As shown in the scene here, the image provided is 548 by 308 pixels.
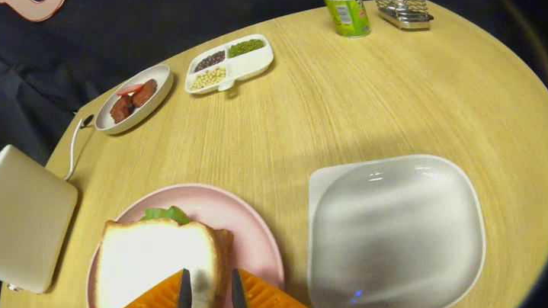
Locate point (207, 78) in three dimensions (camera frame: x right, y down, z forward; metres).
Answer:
(-0.102, -0.144, 0.382)

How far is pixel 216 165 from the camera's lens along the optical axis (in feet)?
0.880

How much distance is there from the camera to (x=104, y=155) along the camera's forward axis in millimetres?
373

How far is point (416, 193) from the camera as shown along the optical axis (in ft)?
0.547

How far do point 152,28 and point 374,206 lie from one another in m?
0.758

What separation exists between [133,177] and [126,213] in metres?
0.102

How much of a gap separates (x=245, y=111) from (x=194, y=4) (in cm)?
48.9

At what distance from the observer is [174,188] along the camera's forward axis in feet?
0.722

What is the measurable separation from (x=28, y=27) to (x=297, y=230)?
3.569 ft

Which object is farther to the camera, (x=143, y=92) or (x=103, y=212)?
(x=143, y=92)

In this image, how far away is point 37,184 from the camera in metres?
0.234

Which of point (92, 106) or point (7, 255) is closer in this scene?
point (7, 255)

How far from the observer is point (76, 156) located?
16.63 inches

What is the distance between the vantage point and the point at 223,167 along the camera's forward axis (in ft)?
0.862

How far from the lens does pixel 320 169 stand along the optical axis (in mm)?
206

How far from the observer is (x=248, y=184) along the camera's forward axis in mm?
238

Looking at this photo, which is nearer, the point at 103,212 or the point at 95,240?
the point at 95,240

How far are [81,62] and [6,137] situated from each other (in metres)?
0.477

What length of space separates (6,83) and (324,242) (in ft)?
3.962

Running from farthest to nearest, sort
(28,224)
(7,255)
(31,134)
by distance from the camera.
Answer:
(31,134) > (28,224) > (7,255)

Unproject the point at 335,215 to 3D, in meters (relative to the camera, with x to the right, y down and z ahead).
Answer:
(0.047, 0.050, 0.175)

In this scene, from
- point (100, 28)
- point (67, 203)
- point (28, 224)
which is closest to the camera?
point (28, 224)

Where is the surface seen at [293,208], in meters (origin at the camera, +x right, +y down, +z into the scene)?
(0.017, 0.051, 0.205)
